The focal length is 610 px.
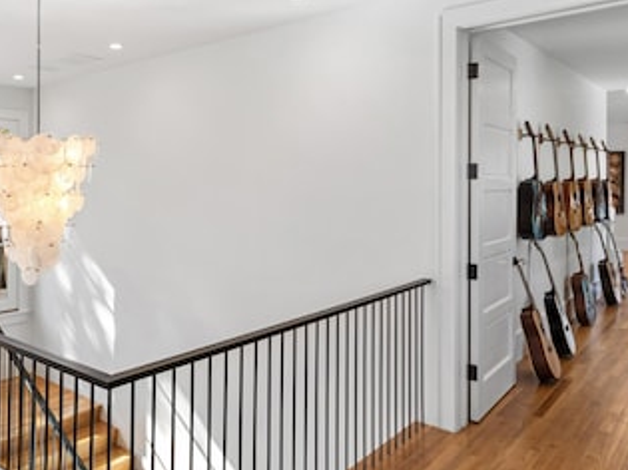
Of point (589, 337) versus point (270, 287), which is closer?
point (270, 287)

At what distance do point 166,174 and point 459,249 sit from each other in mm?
2788

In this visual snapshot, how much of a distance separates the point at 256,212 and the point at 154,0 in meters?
1.80

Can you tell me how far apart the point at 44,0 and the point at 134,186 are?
240cm

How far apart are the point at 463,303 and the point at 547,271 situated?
2.08 meters

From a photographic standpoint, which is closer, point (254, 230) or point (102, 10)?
point (102, 10)

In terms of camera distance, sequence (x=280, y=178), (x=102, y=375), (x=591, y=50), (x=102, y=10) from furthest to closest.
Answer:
(x=591, y=50) > (x=280, y=178) > (x=102, y=10) > (x=102, y=375)

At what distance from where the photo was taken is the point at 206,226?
16.9 ft

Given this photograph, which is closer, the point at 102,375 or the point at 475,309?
the point at 102,375

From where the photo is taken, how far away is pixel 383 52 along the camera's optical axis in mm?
3928

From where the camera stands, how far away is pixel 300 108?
4390 millimetres

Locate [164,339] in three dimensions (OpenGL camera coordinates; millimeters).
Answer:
(-1387, -950, -5543)

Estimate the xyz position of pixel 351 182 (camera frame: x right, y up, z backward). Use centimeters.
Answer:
(23, 36, -416)

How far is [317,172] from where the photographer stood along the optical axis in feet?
14.2

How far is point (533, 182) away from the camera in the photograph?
16.5ft

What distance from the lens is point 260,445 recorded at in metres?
4.88

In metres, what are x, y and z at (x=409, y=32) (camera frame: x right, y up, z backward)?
(0.57, 1.26, -3.80)

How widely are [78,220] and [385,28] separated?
397 cm

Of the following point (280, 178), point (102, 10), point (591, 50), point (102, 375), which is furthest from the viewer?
point (591, 50)

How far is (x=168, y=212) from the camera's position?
543cm

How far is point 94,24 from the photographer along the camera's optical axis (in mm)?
4138

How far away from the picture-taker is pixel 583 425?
4040 mm

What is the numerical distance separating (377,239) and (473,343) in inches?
31.8
